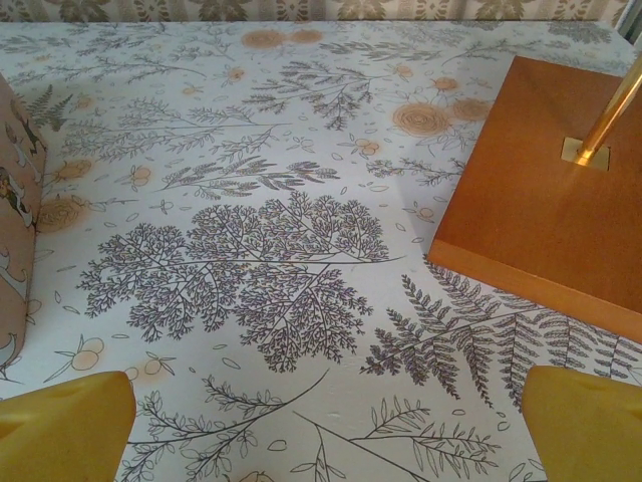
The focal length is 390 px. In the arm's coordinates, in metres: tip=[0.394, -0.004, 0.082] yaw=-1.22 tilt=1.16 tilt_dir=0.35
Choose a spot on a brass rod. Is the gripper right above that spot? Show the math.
Brass rod: at (614, 105)
Going straight down, the gripper lands at: (328, 459)
Offset right in the image ~ 0.154 m
Offset up in the image ~ 0.151 m
Image right, in the arm's axes = (cos(yaw), sin(yaw)) = (cos(-1.22), sin(-1.22)) = (0.344, -0.939)
Image up, in the arm's axes = (-sin(yaw), cos(yaw)) = (0.939, 0.344)
Move = offset right * image right + offset up * image up = 0.154 * (0.344, -0.939) + 0.151 * (0.939, 0.344) = (0.195, -0.093) m
Goal = tip + move = (0.394, -0.004) + (0.195, -0.093) = (0.589, -0.097) m
Distance to move = sqrt(0.195**2 + (-0.093)**2) = 0.216 m
Lined up (within 0.02 m)? 0.216 >= 0.02, so no
